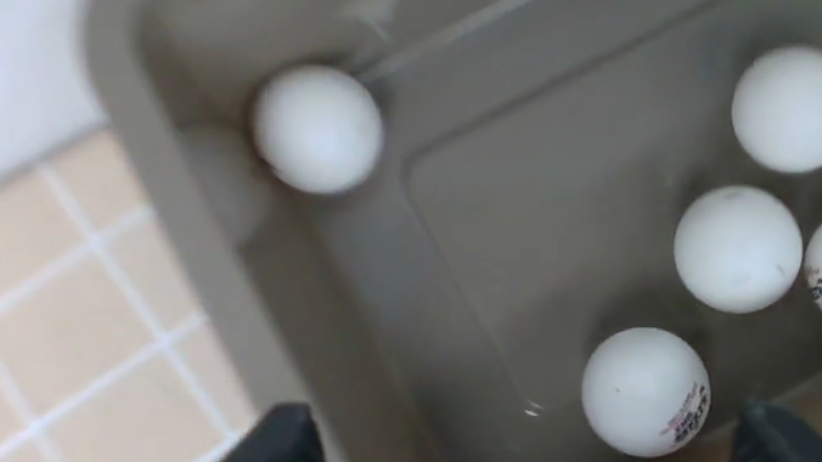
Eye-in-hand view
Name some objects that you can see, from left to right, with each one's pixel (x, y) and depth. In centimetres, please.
white ping pong ball: [317, 128], 33.5 cm
white ping pong ball: [646, 392], 33.0 cm
white ping pong ball: [738, 249], 33.5 cm

